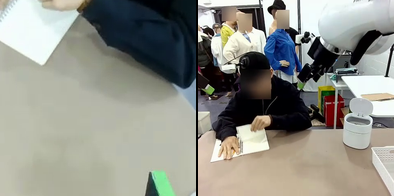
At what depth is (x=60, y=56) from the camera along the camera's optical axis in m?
0.570

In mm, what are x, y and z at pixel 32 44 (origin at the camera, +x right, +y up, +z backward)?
(-134, 112, -569)

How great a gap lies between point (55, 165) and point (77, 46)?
24.4 centimetres

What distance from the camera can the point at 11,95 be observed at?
53.9cm

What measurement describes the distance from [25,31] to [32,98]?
5.81 inches

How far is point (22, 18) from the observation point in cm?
58.1

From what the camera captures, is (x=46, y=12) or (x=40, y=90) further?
(x=46, y=12)

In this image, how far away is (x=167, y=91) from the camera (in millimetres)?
577

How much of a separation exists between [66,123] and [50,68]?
117mm

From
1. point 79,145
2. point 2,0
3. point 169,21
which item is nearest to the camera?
point 169,21

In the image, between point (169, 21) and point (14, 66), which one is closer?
point (169, 21)

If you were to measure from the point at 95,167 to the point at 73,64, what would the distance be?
0.208 meters

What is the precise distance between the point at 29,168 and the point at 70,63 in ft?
0.734

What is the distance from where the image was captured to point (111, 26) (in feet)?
1.568

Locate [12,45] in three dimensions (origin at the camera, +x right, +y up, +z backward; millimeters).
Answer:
(-178, 111, -564)

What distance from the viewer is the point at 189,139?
1.826 ft

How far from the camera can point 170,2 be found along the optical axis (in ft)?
1.874

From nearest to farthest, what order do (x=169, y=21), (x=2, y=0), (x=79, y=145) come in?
(x=169, y=21) → (x=79, y=145) → (x=2, y=0)

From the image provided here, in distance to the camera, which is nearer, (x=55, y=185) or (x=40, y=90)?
(x=55, y=185)

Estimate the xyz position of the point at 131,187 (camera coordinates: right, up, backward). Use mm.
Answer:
(65, -170, -520)

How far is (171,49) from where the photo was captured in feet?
1.580

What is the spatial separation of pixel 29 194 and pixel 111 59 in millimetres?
314

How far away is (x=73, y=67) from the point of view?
1.861ft
